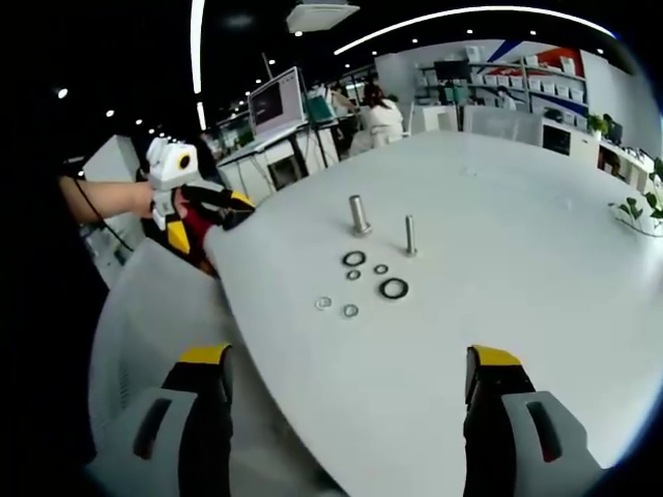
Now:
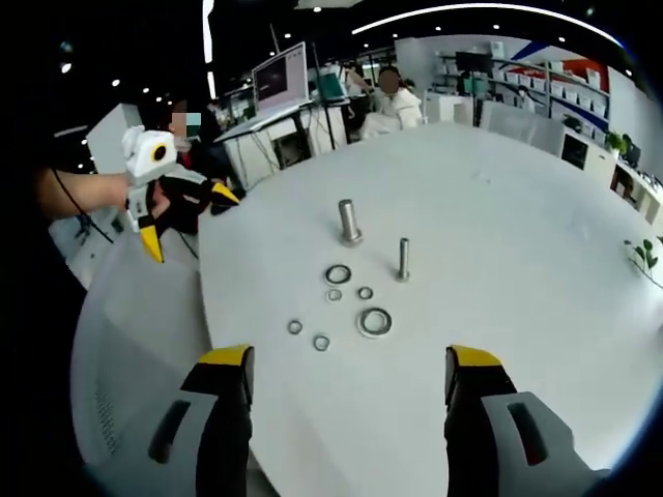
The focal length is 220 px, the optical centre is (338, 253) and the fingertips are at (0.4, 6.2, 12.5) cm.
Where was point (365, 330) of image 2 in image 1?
[385, 296]
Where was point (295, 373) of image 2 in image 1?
[327, 340]
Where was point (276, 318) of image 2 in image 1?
[302, 299]
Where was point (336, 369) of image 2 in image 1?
[363, 332]
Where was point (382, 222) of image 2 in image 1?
[387, 215]
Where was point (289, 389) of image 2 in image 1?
[323, 355]
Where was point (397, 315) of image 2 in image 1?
[412, 282]
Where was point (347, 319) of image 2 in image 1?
[369, 290]
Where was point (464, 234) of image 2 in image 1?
[460, 216]
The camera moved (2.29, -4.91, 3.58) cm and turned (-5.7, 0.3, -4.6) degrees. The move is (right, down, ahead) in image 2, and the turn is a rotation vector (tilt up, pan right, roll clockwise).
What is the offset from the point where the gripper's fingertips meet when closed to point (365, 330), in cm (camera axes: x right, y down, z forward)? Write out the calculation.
In image 1: (385, 296)
Lens distortion: small
Without the rotation = (385, 296) rotated by (5.7, -0.3, 4.6) degrees = (380, 277)
Disparity in y = 277 - 330 = -53 px
Pixels from centre = 277 - 253 = 24 px
Depth = (focal length * move down - pixels from centre * move ahead) / disparity = (220 * (-4.91) - 24 * 3.58) / (-53) = (-1080.2 - 85.92) / (-53) = -1166.12 / (-53) = 22.0 cm
Right of the camera ~ 2.8 cm
Down from the camera ~ 8.1 cm
Offset = (right, down, depth) - fingertips = (2.8, 8.1, 22.0) - (0.4, 6.2, 12.5) = (2.4, 1.9, 9.5) cm
Between the fingers? no
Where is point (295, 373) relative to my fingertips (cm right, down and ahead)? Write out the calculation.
In image 1: (327, 340)
Lens distortion: too large to triangulate
Estimated depth ~ 19.1 cm
Right of the camera ~ -4.3 cm
Down from the camera ~ 11.8 cm
Offset = (right, down, depth) - fingertips = (-4.3, 11.8, 19.1) - (0.4, 6.2, 12.5) = (-4.7, 5.6, 6.6) cm
Between the fingers? no
